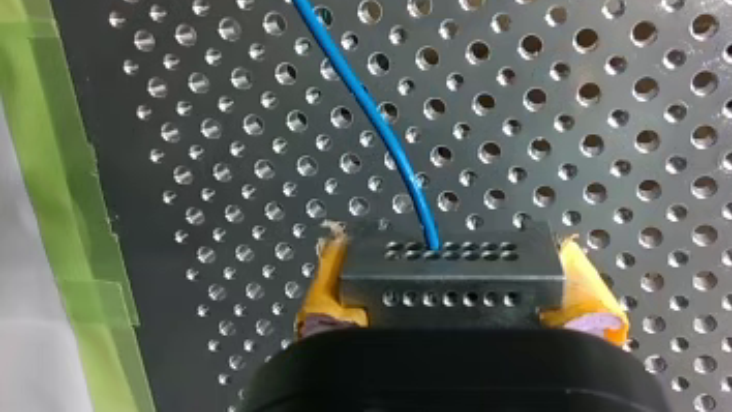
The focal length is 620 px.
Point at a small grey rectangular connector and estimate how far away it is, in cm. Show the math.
Position in the image: (482, 282)
Edge pixels: (342, 275), (563, 275)
Size in pixels = 563 - 342 = 221 px
True size ≈ 4.2 cm
Depth = focal length × true size / size in pixels = 620 × 4.2 / 221 = 11.8 cm
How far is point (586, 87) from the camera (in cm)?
23.9
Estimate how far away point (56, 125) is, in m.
0.285
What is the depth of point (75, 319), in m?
0.327
